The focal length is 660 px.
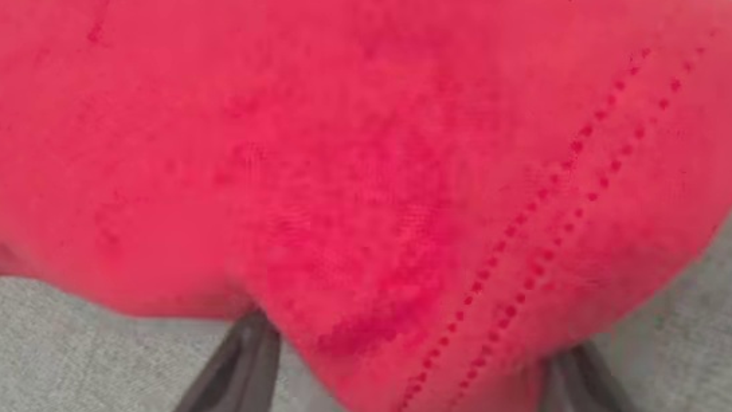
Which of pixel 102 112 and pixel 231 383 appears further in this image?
pixel 102 112

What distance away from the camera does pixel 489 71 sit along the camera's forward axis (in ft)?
0.303

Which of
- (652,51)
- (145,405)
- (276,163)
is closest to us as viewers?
(652,51)

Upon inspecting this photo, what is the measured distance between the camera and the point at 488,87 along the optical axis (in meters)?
0.092

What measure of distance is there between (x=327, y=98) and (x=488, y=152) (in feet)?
0.088

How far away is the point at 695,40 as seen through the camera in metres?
0.080

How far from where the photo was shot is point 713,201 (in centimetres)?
7.9

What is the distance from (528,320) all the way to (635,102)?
0.030 m

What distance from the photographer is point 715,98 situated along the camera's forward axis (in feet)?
0.260

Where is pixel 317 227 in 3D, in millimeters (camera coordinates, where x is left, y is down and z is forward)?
(7, 3, 96)

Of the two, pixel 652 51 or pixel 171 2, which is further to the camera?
pixel 171 2

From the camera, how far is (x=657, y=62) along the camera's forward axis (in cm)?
8.1

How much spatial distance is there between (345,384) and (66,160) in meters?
0.065

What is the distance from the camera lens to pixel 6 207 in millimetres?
123

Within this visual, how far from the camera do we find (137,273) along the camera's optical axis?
4.36 inches

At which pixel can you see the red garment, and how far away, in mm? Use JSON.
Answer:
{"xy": [290, 40], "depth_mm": 105}

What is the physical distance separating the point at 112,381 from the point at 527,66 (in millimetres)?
128

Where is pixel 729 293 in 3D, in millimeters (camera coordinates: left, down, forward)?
(-55, 13, 96)
